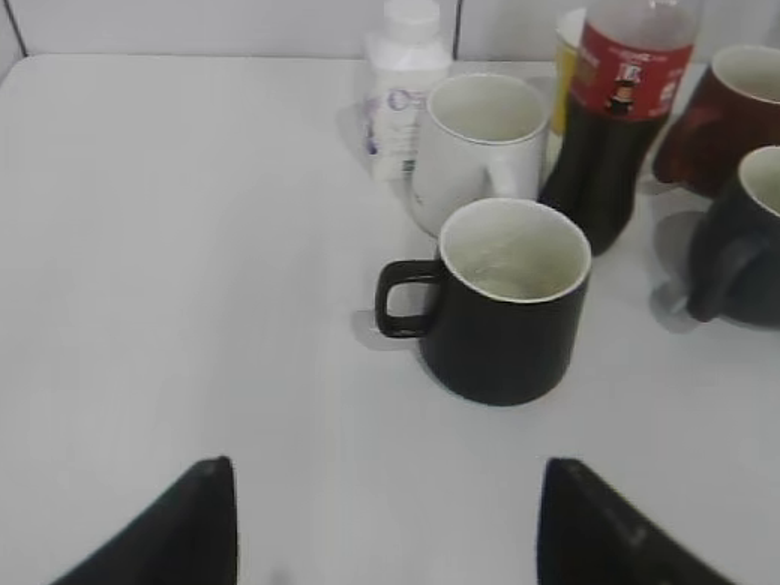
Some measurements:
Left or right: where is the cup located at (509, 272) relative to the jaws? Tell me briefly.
Right, that's it.

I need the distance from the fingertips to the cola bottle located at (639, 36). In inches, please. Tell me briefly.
It measures 14.1 in.

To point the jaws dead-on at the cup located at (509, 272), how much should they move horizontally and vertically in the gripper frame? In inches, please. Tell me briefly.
You'd move 3.1 in to the right and 2.3 in down.

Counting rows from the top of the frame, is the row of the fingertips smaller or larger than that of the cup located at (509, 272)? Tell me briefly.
The row number is larger for the fingertips.

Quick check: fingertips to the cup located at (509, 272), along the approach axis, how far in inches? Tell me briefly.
That'd be 12.7 in.

